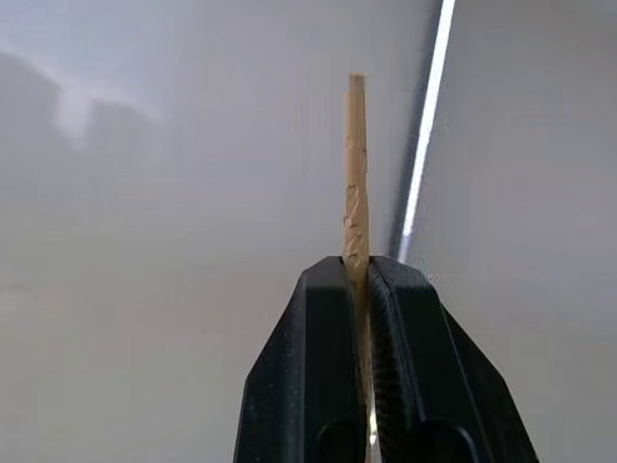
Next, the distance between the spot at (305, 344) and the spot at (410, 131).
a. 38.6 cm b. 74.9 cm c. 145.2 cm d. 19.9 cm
b
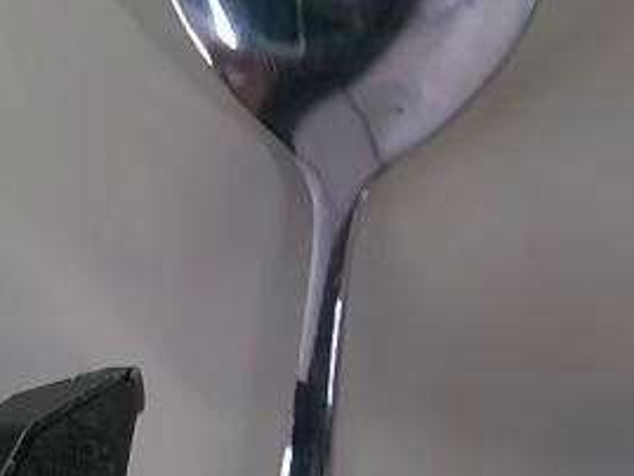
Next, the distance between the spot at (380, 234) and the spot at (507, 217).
1.5 cm.
